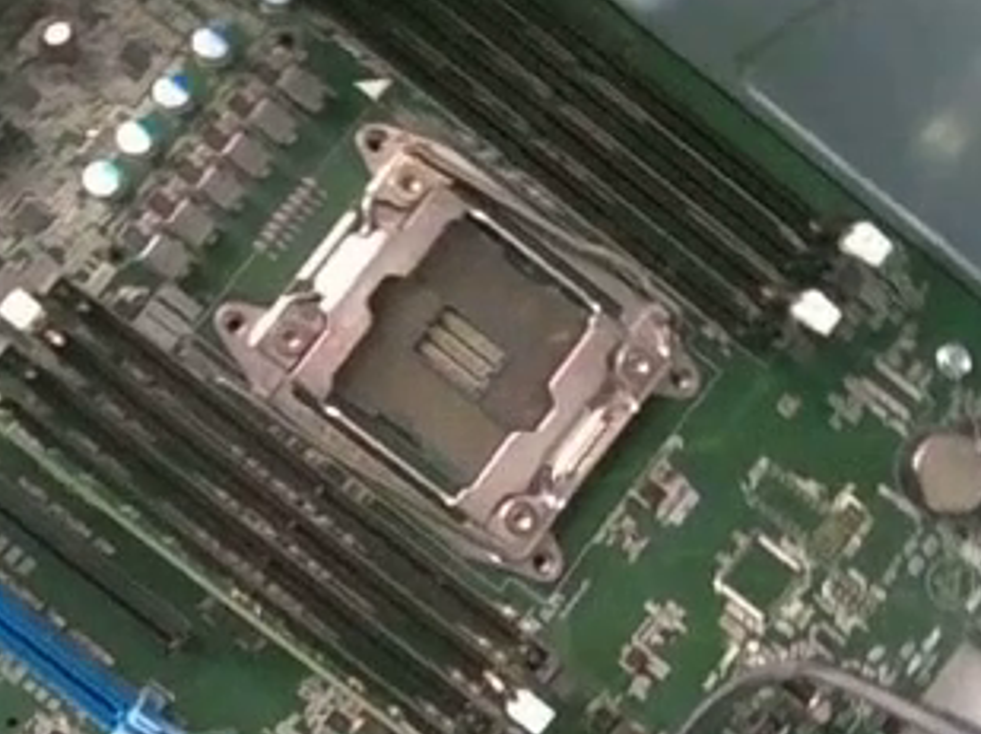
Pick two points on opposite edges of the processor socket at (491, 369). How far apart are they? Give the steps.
True size: about 8.4 cm
Opposite edges: (325, 244), (604, 453)
Apparent size = sqrt((604 - 325)^2 + (453 - 244)^2) = 349 px
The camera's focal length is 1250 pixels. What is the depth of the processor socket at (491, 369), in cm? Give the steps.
Depth = focal length * true size / apparent size = 1250 * 8.4 / 349 = 30.1 cm
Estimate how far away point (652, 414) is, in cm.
30.9
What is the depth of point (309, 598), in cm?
29.8
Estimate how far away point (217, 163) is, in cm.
30.4
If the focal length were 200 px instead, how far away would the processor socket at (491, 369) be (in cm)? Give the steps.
Depth = focal length * true size / apparent size = 200 * 8.4 / 349 = 4.8 cm
